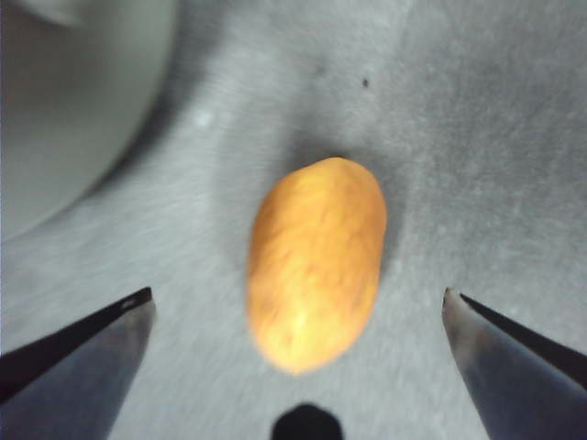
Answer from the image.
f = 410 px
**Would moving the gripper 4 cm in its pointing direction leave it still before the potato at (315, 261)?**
nope

